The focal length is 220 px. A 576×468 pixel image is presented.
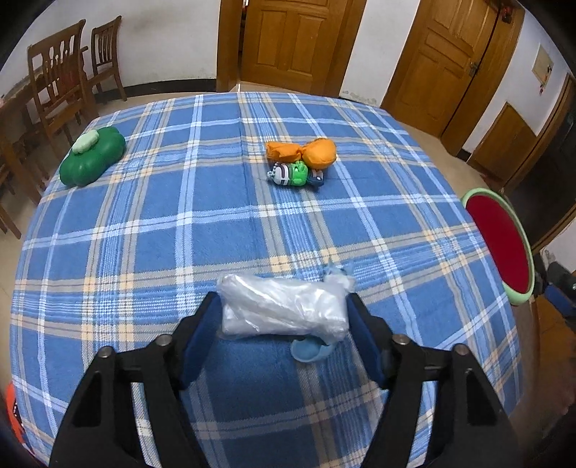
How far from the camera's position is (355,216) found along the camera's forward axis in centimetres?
18.8

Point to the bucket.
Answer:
(518, 298)

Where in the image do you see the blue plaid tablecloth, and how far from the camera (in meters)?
(223, 230), 0.162 meters

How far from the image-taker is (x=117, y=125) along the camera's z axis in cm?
23.1

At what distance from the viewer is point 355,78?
1.290m

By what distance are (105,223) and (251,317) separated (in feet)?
0.511

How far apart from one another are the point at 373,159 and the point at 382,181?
1.57 inches

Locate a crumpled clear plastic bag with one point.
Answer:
[281, 302]

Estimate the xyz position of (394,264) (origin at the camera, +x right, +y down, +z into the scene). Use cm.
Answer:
(9.0, 2.1, 16.6)

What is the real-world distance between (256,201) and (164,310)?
4.36 inches

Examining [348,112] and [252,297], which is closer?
[252,297]

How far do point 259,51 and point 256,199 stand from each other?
6.544 feet

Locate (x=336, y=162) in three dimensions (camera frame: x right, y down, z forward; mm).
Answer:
(55, -81, 226)

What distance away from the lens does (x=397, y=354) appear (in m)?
0.066

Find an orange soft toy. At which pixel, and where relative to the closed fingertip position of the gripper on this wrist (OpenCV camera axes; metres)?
[302, 153], offset (0.015, -0.108, 0.051)

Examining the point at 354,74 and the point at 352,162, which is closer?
the point at 352,162

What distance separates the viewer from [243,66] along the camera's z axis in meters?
1.523

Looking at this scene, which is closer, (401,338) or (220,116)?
(401,338)

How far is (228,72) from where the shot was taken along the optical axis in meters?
1.390

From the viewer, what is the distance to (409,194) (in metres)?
0.220

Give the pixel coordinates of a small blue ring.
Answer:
(309, 351)

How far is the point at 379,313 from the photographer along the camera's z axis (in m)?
0.143
